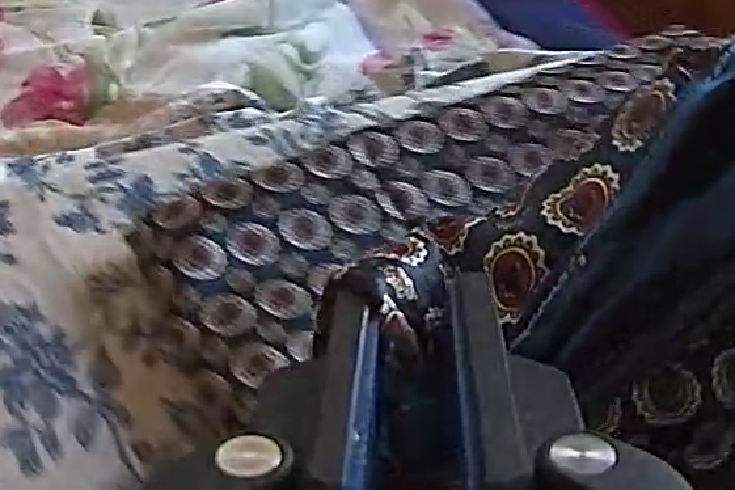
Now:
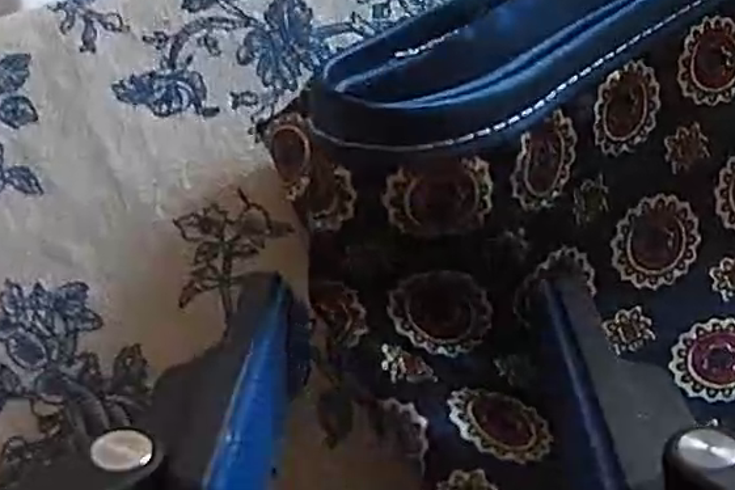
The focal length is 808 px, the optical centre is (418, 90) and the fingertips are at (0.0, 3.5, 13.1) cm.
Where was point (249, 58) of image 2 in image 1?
[123, 207]
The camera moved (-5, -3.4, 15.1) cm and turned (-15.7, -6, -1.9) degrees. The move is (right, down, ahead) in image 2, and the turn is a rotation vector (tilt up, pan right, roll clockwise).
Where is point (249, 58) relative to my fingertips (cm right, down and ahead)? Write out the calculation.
Same point in image 1: (123, 207)
Lens distortion: too large to triangulate
Depth: about 15.7 cm
Right of the camera = (x - centre x) * depth / focal length = (249 - 418) * 15.7 / 808 = -3.3 cm
Down from the camera = (y - centre y) * depth / focal length = (58 - 90) * 15.7 / 808 = -0.6 cm
Offset = (right, down, depth) - fingertips = (-3.3, -0.6, 15.7) - (0.0, 3.5, 13.1) = (-3.3, -4.1, 2.6) cm
Between the fingers? no
